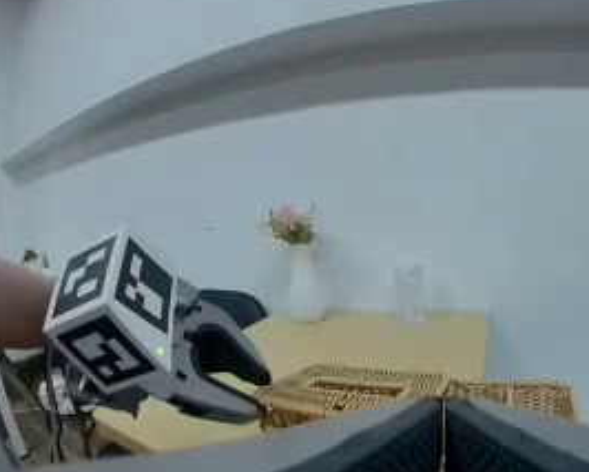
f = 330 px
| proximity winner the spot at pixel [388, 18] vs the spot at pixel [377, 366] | The spot at pixel [377, 366]. |
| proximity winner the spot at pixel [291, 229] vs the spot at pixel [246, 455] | The spot at pixel [246, 455]. |
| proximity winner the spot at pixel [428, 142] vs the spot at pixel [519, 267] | The spot at pixel [519, 267]. |
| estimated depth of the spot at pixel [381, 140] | 84.6 centimetres. |
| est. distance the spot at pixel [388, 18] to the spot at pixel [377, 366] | 76.5 centimetres. |
